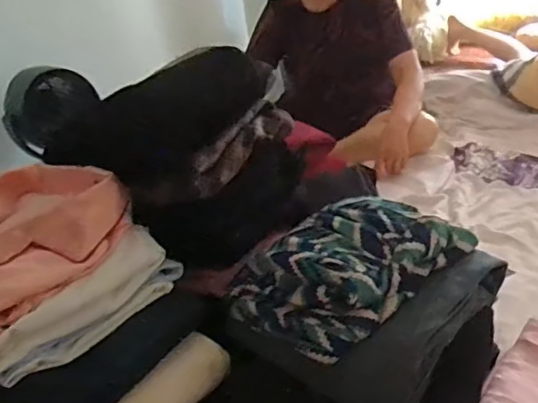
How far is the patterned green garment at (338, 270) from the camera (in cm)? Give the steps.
Edge pixels: (229, 310), (477, 240)
True size ≈ 31.2 cm
Apparent size = √((477 − 229)² + (310 − 240)²) = 258 px
Focal length ≈ 550 px
Distance = focal length × true size / apparent size = 550 × 31.2 / 258 = 66.5 cm
